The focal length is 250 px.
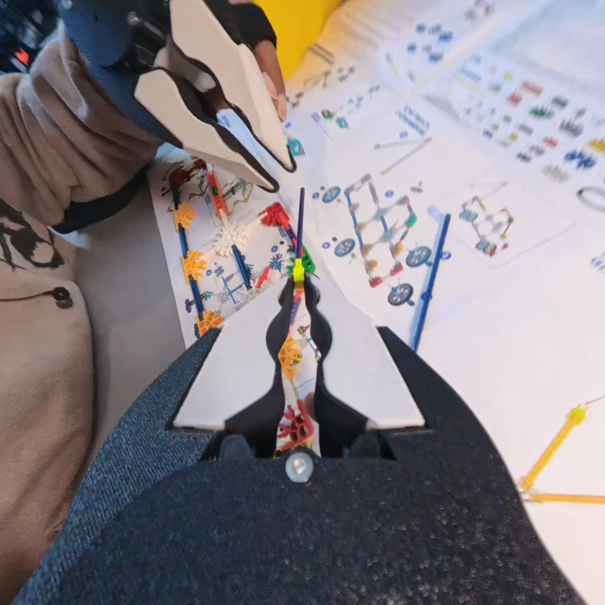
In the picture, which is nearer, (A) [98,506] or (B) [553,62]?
(A) [98,506]

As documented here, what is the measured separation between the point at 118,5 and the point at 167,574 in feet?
0.783

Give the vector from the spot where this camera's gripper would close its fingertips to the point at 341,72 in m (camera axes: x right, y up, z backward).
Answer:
(0.042, 0.233, -0.120)

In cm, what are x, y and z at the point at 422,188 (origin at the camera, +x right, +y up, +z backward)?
(9.2, 8.7, -19.4)

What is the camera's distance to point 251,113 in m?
0.145

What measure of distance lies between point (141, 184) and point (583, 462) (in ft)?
1.601

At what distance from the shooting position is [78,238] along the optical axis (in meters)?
0.372

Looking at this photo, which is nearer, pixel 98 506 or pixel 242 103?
pixel 98 506

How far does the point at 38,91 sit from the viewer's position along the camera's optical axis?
0.877 ft

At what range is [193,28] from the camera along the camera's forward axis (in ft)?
0.446

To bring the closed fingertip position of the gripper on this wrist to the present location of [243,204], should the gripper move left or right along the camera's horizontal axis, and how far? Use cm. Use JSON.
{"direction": "left", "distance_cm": 6.2}

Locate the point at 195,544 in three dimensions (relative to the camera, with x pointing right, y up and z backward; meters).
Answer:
(-0.018, -0.040, -0.042)

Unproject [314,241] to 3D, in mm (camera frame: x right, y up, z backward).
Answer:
(10, 52, -214)

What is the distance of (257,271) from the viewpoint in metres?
0.228

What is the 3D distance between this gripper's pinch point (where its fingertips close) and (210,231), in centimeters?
16.4

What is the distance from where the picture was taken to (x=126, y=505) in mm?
49

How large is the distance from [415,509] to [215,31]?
21.1 centimetres

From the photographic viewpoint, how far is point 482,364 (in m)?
0.143

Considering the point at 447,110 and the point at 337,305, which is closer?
the point at 337,305

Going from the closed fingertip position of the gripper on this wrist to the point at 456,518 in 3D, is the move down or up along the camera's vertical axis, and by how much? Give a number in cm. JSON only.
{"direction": "down", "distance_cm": 5.2}

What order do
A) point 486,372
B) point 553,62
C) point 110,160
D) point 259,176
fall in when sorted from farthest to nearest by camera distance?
1. point 110,160
2. point 553,62
3. point 259,176
4. point 486,372

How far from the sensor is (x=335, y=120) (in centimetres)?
25.3

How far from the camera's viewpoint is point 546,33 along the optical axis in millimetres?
197

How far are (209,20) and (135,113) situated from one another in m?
0.071

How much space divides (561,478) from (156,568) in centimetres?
16.6

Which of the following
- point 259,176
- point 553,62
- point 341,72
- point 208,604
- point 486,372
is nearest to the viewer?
point 208,604

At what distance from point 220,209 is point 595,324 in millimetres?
293
